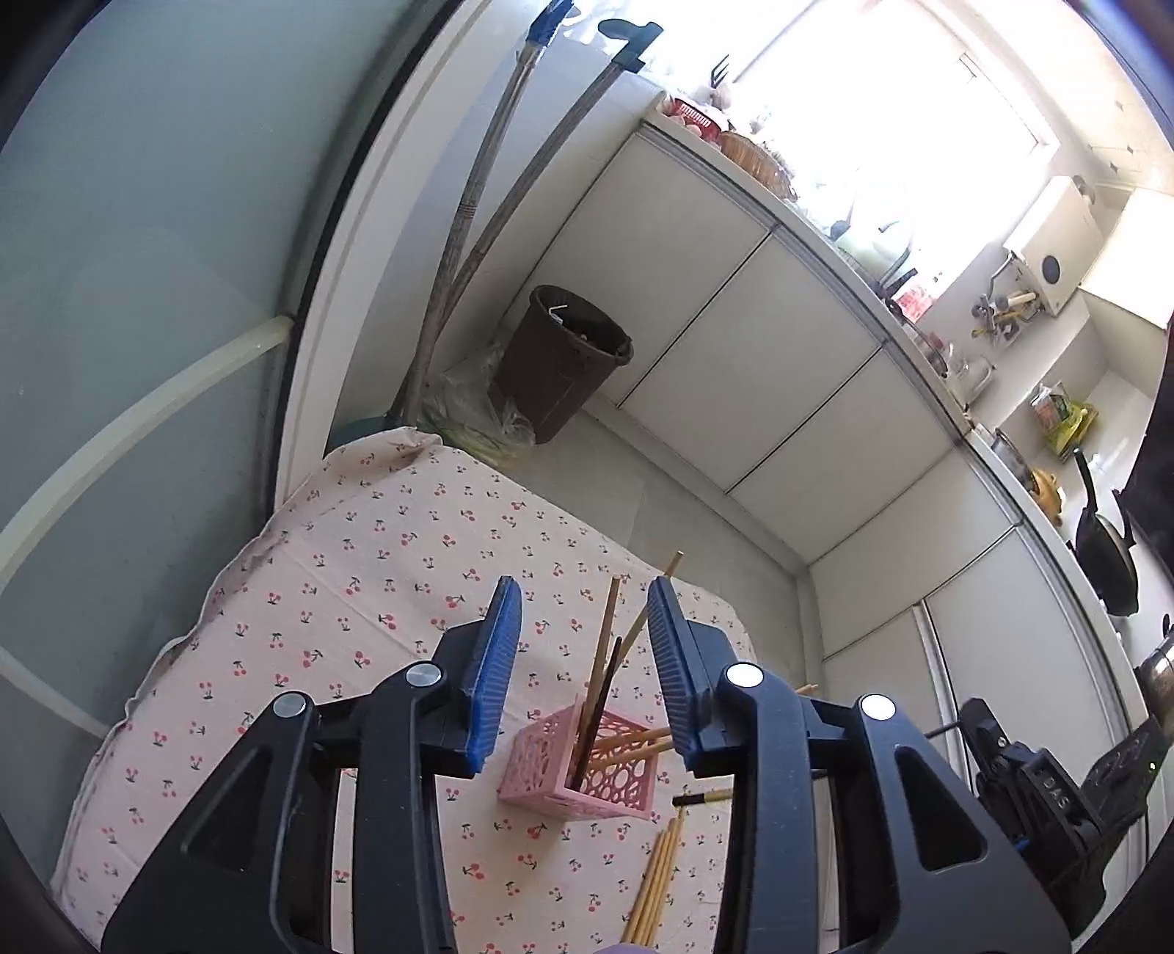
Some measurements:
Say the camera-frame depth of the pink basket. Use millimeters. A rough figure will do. 275 millimetres
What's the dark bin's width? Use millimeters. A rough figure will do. 210 millimetres
